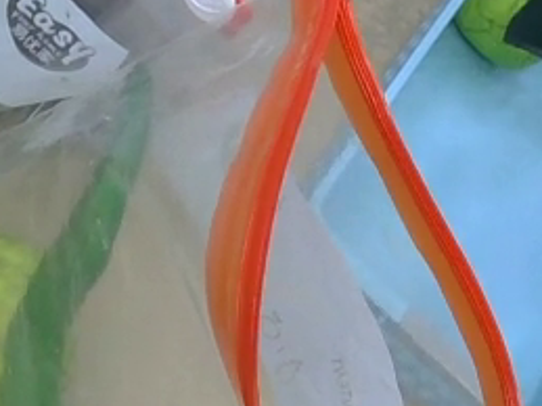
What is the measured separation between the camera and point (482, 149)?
1.656ft

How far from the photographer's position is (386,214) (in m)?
0.459

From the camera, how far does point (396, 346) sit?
0.396m

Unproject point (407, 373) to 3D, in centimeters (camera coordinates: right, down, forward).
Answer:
(7.1, 8.9, 41.5)

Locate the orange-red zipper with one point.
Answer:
[231,216]

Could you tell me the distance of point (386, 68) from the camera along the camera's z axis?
493 mm

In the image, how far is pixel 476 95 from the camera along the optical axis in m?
0.515

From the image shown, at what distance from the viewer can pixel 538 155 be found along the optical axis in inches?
20.60

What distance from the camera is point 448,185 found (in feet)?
1.599

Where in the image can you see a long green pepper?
[78, 245]

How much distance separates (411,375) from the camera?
415mm
